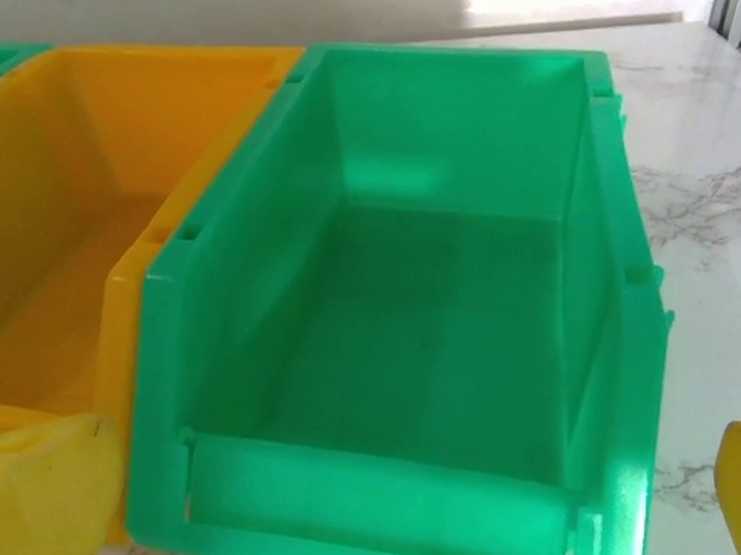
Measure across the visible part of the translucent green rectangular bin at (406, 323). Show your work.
Real size ≈ 12.2 cm
Edge pixels: (143, 305), (670, 321)
Size in the image = √((670 − 143)² + (321 − 305)²) = 527 px
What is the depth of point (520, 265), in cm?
25.2
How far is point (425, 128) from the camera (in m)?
0.26
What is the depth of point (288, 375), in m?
0.21
